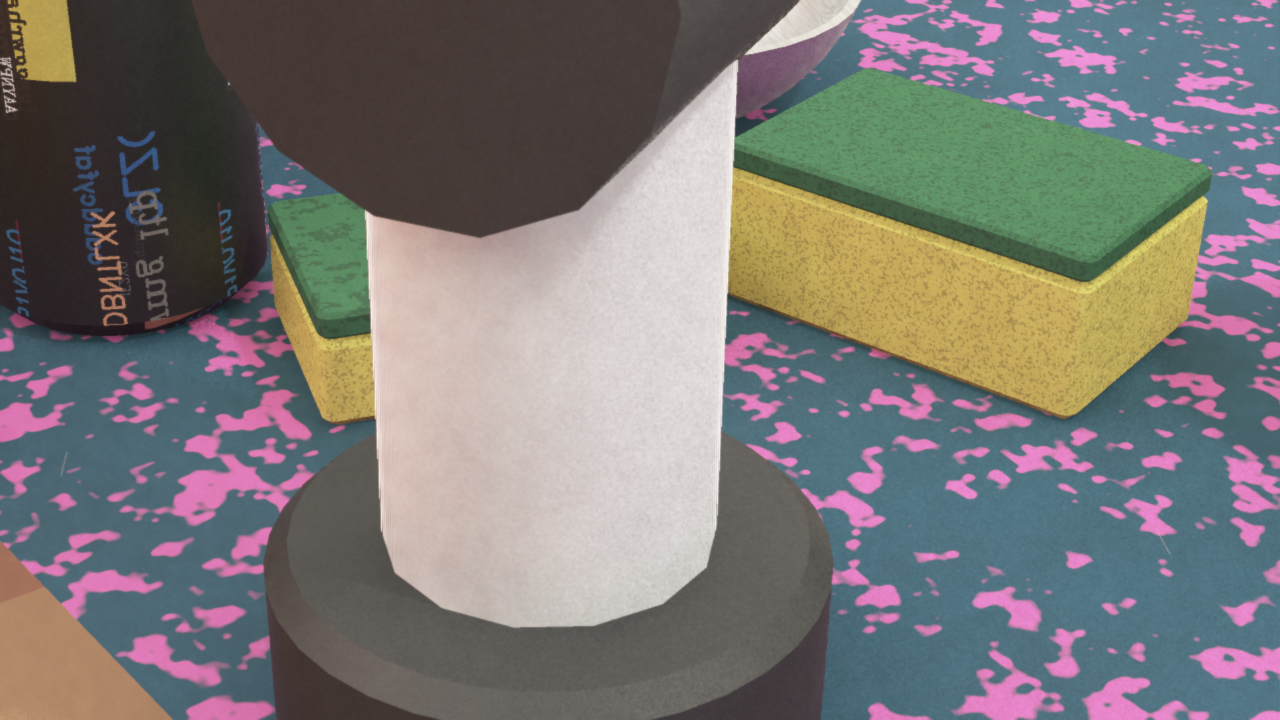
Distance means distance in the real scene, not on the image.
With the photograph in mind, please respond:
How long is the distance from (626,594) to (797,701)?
3.4 centimetres

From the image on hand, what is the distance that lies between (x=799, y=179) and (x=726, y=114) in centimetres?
16.4

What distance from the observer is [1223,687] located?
36.6 centimetres

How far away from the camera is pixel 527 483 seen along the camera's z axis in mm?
306

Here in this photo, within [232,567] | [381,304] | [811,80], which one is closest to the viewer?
[381,304]

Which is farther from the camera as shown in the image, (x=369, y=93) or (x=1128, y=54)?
(x=1128, y=54)

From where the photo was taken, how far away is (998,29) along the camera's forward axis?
0.639 metres

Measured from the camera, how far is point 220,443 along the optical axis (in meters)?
0.428

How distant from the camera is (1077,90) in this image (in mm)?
599

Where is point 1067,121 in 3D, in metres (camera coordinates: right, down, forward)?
(0.117, -0.065, 0.579)

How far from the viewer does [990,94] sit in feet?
1.952

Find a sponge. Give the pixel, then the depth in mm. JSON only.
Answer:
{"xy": [966, 236], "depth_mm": 437}

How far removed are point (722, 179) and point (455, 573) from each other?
72 millimetres

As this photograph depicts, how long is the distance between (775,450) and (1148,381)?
8.8cm

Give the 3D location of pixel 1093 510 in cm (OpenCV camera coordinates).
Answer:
(8.9, 2.9, 41.3)

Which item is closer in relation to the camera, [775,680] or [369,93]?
[369,93]

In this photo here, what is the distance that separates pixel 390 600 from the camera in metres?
0.324

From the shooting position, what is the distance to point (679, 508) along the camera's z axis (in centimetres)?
32.0
